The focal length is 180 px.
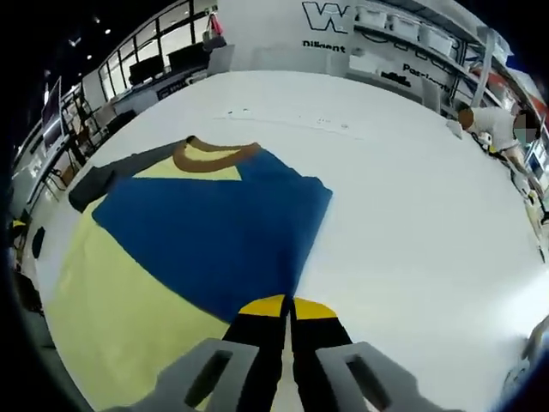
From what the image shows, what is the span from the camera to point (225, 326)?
10.9 centimetres

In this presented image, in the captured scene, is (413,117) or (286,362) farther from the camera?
(413,117)

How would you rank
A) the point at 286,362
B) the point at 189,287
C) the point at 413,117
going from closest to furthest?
the point at 286,362 → the point at 189,287 → the point at 413,117

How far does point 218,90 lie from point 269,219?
0.544 metres

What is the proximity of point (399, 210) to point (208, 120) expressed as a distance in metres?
0.357

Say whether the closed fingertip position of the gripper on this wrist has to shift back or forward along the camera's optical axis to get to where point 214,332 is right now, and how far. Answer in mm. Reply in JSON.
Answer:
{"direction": "back", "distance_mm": 23}

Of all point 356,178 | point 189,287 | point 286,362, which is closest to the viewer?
point 286,362

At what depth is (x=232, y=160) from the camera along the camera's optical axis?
0.689 feet

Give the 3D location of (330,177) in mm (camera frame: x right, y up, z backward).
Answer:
(53, 43, -201)

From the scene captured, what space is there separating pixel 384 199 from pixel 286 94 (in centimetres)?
37.4

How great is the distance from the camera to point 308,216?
0.160m

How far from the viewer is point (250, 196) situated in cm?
17.3

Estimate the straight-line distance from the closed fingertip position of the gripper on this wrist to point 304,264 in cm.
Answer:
2.1

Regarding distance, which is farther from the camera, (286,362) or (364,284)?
(364,284)

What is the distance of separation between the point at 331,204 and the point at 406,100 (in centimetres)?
75.0

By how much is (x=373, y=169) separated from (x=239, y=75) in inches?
30.56

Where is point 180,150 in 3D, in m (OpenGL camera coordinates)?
(-0.159, 0.098, -0.232)

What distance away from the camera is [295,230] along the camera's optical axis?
0.151 m

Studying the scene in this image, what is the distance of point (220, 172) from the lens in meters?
0.198

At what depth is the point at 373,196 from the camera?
0.185 m

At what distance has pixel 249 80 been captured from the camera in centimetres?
53.0

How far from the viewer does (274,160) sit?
210 mm

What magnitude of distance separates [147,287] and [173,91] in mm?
2256

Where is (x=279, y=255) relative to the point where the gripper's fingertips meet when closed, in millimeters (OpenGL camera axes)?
(-15, 24, -11)

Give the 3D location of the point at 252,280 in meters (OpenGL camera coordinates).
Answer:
(-0.024, -0.049, -0.127)

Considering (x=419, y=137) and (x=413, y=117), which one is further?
(x=413, y=117)

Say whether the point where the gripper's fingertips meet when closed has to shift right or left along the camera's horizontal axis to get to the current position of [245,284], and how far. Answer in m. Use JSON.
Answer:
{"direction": "left", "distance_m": 0.040}
